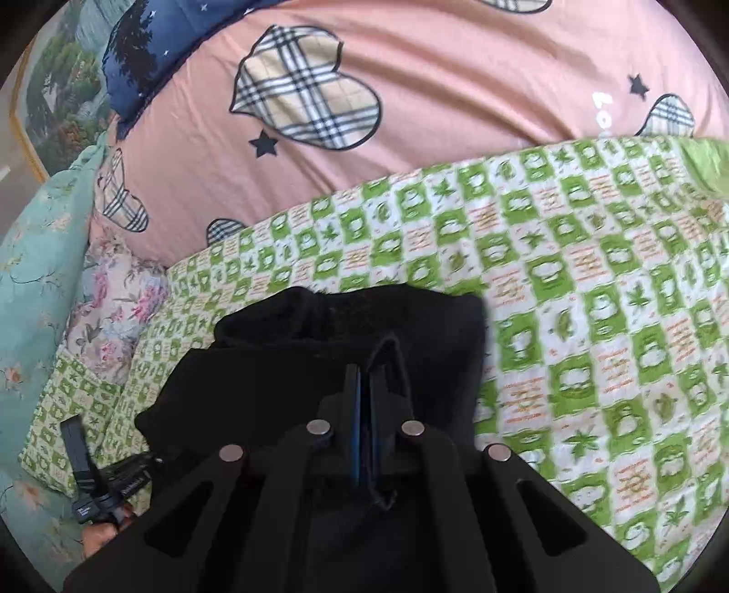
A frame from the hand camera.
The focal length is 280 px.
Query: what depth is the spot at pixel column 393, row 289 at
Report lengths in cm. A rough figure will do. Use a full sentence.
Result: Seen from the camera, the spot at pixel column 393, row 289 lies at a depth of 27 cm.
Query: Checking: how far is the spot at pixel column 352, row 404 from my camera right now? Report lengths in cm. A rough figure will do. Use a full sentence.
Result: The spot at pixel column 352, row 404 sits 9 cm from the camera.
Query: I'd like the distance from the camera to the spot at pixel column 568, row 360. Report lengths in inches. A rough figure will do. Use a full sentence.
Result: The spot at pixel column 568, row 360 has a depth from the camera of 7 in.
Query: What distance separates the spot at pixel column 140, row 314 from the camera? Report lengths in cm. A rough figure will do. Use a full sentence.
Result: The spot at pixel column 140, row 314 is at a depth of 53 cm.
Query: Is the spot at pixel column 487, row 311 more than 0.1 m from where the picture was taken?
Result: yes
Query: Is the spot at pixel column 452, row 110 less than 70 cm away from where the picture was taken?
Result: yes
